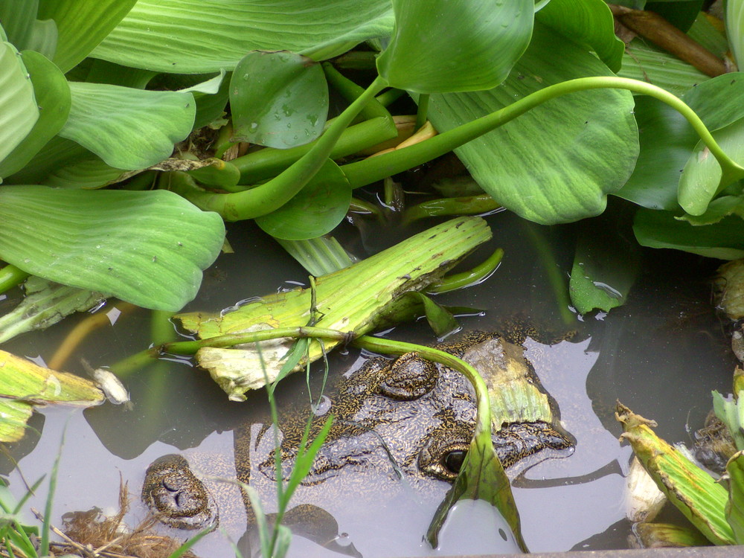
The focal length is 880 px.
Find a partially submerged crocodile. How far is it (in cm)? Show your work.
Location: (383, 430)
Opposite edges: (142, 492), (541, 388)
Size in the image = √((541 - 142)² + (492 - 388)²) = 412 px
Real size ≈ 22.4 cm
Distance from the camera = focal length × real size / size in the image = 880 × 22.4 / 412 = 47.8 cm
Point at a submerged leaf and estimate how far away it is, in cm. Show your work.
Location: (679, 478)
Opposite edges: (617, 405), (733, 542)
Size in the image = √((733 - 617)² + (542 - 405)²) = 180 px
Real size ≈ 8.8 cm
Distance from the camera = focal length × real size / size in the image = 880 × 8.8 / 180 = 43.0 cm
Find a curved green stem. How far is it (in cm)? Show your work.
Location: (287, 178)
Opposite edges: (222, 215), (385, 84)
Size in the image = √((385 - 222)² + (215 - 84)²) = 209 px
Real size ≈ 12.2 cm
Distance from the camera = focal length × real size / size in the image = 880 × 12.2 / 209 = 51.4 cm
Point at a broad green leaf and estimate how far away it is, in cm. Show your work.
Location: (560, 149)
Opposite edges: (432, 95), (630, 171)
Size in the image = √((630 - 432)² + (171 - 95)²) = 212 px
Real size ≈ 12.6 cm
Distance from the camera = focal length × real size / size in the image = 880 × 12.6 / 212 = 52.3 cm
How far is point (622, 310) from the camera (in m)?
0.55
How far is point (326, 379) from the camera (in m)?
0.50
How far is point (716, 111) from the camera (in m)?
0.53
